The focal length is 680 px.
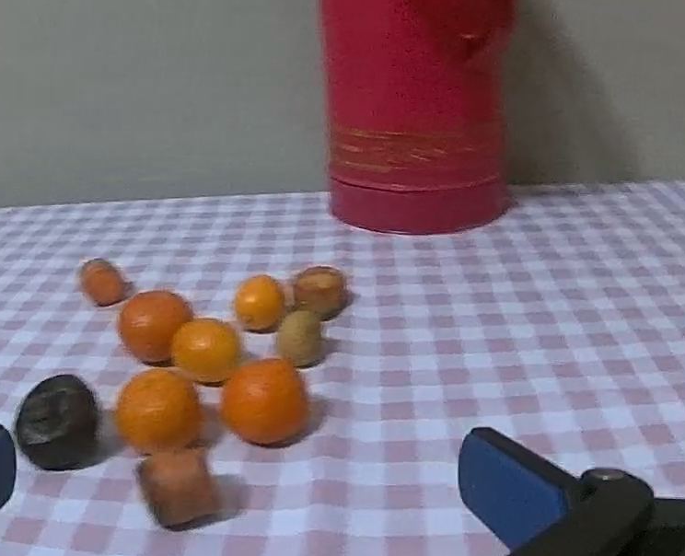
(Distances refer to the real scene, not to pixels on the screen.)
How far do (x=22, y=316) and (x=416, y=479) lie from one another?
0.932 ft

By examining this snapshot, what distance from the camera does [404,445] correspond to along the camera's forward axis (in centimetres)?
28.9

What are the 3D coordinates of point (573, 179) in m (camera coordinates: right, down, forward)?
(0.231, -0.095, 0.650)

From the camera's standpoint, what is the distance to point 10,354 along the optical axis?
14.38 inches

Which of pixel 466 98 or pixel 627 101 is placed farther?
pixel 627 101

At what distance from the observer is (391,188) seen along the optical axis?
0.52 metres

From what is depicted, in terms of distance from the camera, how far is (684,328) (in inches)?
14.45

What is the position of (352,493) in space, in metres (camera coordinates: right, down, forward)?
(0.005, 0.085, 0.261)

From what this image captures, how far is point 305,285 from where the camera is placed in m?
0.39

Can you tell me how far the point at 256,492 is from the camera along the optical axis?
10.35 inches

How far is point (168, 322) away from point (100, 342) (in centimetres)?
6.1

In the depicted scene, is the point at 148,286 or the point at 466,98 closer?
the point at 148,286

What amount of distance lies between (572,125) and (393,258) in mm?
273

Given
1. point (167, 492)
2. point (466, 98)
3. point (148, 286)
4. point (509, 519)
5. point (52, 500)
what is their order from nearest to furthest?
point (509, 519), point (167, 492), point (52, 500), point (148, 286), point (466, 98)

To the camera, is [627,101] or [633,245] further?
[627,101]

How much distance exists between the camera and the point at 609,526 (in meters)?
0.08

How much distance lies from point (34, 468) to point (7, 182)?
494 millimetres

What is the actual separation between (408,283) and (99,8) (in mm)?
413

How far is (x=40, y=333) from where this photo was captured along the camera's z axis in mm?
391

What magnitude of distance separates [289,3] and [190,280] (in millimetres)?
296

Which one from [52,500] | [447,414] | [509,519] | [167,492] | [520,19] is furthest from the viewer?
[520,19]

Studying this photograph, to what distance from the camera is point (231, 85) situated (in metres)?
0.63

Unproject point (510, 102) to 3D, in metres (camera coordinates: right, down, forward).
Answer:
(0.162, -0.164, 0.624)
